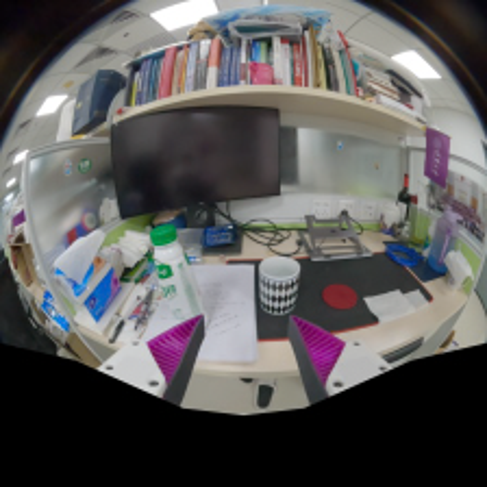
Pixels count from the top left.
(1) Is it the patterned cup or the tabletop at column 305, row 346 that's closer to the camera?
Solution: the tabletop
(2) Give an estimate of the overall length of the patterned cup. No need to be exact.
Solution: 12 centimetres
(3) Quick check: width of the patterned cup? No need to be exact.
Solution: 7 centimetres
